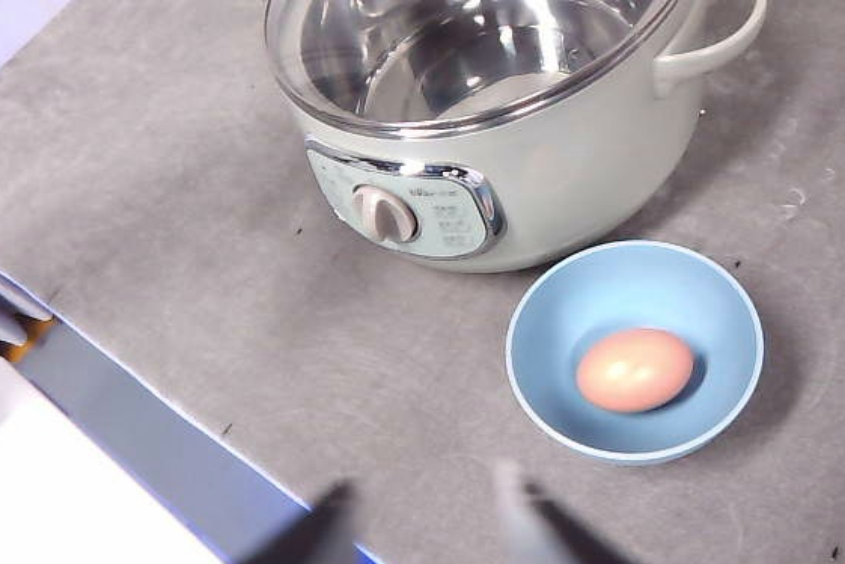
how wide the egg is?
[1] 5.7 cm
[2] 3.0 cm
1
